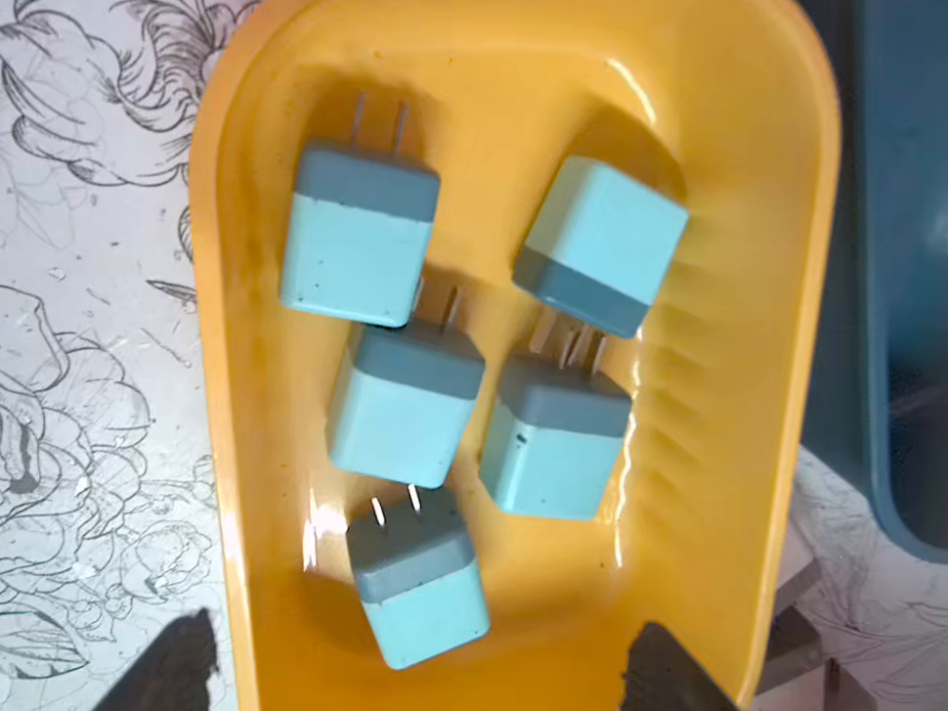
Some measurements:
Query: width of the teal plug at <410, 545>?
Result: The true width of the teal plug at <410, 545> is 41 millimetres.
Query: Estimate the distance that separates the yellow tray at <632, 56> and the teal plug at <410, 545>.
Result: As the crow flies, the yellow tray at <632, 56> to the teal plug at <410, 545> is 169 millimetres.
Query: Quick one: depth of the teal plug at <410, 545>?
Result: In this image, the depth of the teal plug at <410, 545> is roughly 221 millimetres.
